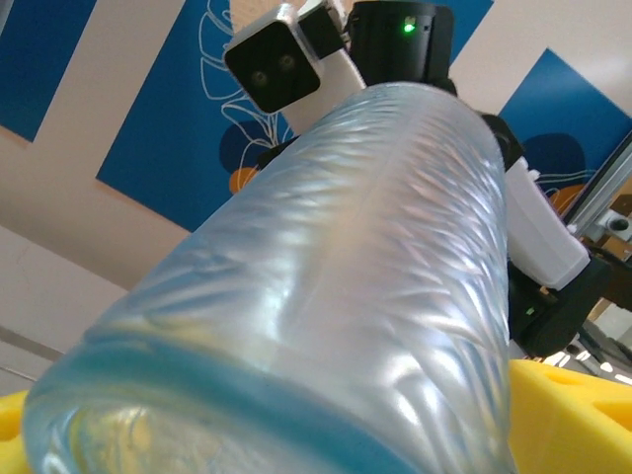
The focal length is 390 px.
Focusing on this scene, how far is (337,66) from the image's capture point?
20.7 centimetres

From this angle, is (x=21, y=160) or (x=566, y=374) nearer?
(x=566, y=374)

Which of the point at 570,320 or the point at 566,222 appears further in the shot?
the point at 566,222

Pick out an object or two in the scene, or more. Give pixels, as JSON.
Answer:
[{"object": "blue cup", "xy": [326, 296]}]

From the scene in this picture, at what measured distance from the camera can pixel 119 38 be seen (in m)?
0.612

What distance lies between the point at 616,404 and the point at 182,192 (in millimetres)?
696

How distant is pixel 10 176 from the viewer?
65.9 centimetres

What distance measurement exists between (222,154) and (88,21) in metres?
0.284

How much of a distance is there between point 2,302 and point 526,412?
62.2 centimetres

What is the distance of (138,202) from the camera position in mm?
691

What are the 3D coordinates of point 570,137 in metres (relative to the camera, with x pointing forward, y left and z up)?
(0.705, -0.465, 0.181)

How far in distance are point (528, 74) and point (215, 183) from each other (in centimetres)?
58.0

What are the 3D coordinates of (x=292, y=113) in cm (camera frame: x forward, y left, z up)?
(22.7, 1.4, 7.2)

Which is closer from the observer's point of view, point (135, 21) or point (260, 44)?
point (260, 44)

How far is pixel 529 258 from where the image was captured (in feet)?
1.296

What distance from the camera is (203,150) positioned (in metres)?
0.673

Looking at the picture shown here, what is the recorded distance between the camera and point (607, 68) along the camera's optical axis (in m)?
0.675

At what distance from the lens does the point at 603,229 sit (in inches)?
28.42
